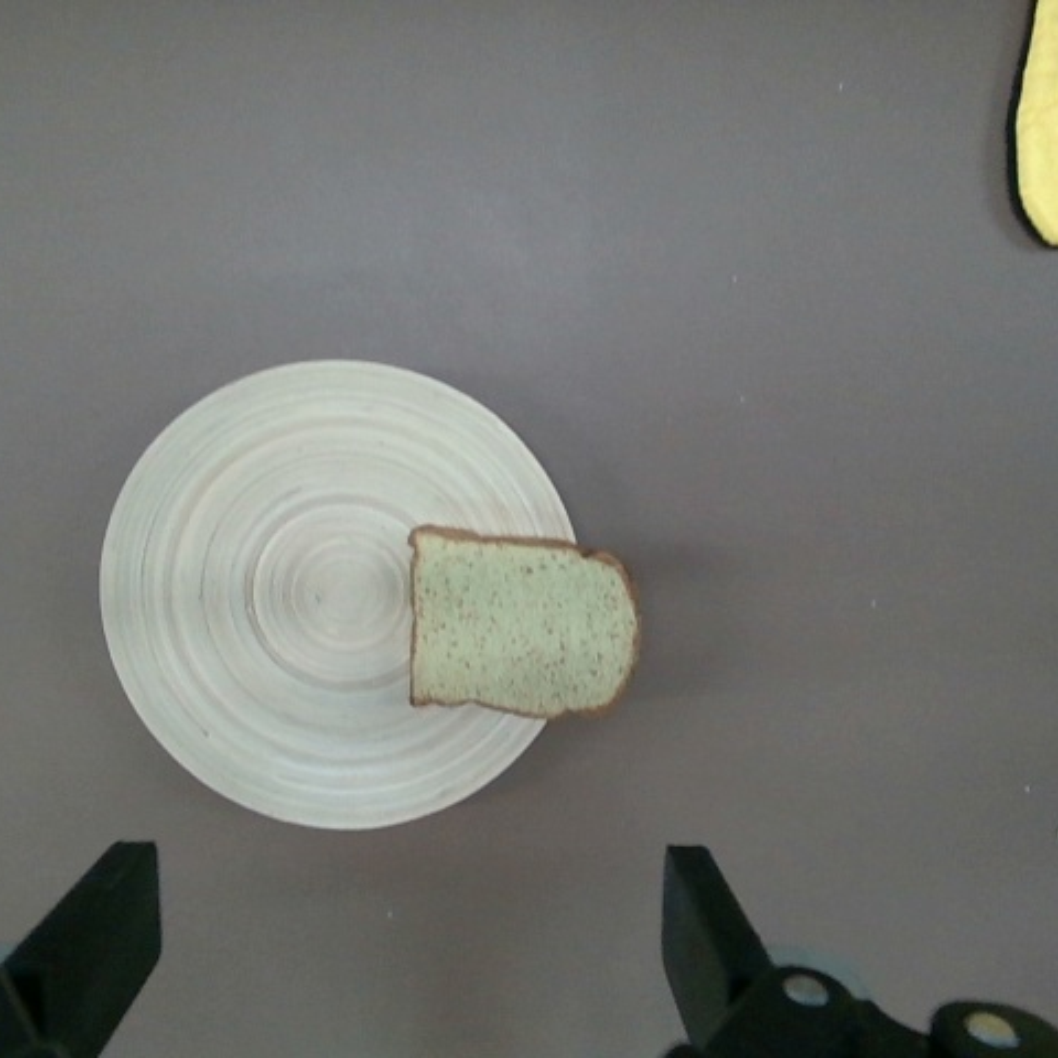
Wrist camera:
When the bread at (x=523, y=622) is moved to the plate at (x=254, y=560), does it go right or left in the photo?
left
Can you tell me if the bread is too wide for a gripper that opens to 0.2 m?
no
